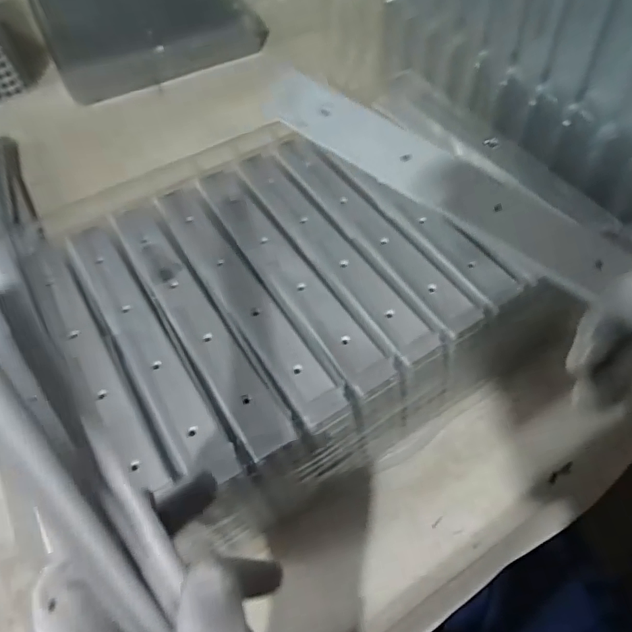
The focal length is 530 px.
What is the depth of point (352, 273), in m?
0.425
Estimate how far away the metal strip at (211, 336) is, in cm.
39.4
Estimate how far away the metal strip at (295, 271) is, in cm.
41.7
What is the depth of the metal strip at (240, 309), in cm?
40.5
